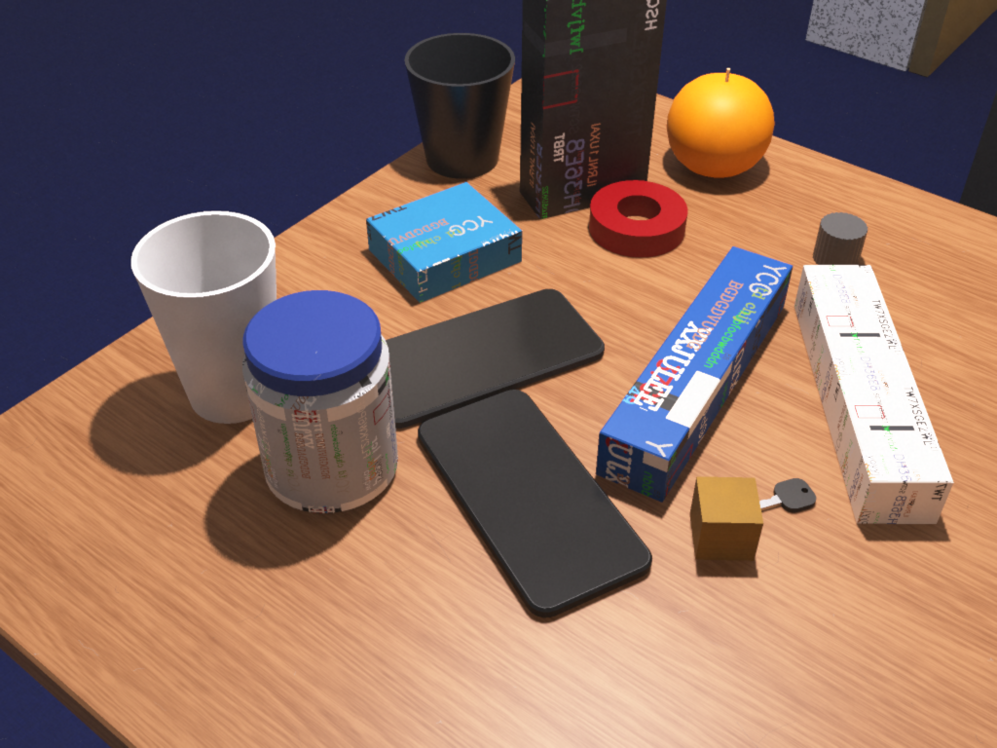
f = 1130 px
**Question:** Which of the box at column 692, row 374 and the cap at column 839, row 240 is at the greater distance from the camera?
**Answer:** cap

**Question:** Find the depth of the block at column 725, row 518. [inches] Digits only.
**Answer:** 23.4

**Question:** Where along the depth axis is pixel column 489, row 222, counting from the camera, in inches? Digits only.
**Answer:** 31.3

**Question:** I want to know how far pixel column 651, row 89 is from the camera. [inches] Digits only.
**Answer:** 31.7

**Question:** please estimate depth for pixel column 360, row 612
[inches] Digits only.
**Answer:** 23.2

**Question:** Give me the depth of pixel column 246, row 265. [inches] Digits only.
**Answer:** 26.7

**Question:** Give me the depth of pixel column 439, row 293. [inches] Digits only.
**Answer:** 30.7

